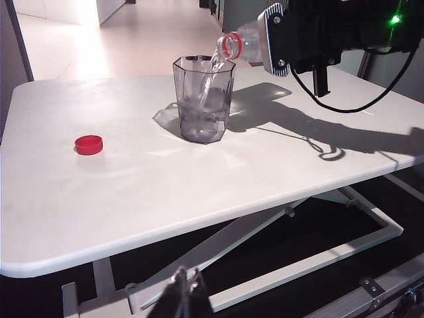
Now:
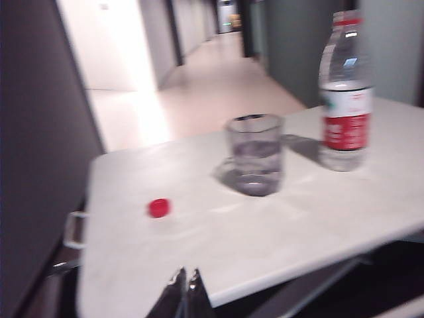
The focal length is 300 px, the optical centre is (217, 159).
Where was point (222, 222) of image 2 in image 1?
[159, 166]
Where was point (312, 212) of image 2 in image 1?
[251, 163]
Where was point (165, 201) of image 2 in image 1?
[97, 139]
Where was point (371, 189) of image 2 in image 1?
[308, 147]
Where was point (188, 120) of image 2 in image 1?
[134, 66]
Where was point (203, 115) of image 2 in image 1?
[151, 63]
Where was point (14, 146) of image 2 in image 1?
out of view
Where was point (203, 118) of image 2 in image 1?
[150, 66]
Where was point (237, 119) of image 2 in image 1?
[186, 58]
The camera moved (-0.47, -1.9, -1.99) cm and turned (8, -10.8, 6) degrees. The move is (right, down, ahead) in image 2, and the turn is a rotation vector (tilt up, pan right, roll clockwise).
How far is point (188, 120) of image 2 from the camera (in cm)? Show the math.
Match in image 1: (134, 66)
Lens distortion: small
Without the rotation = (134, 66) rotated by (-8, 10.8, -6) degrees = (188, 118)
Disparity in y = 118 - 120 = -2 px, too small to triangulate
Depth ≈ 386.0 cm
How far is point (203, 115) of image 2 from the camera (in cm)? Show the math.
Match in image 1: (151, 63)
Lens distortion: small
Without the rotation = (151, 63) rotated by (-8, 10.8, -6) degrees = (203, 113)
Disparity in y = 113 - 115 = -2 px, too small to triangulate
Depth ≈ 398.3 cm
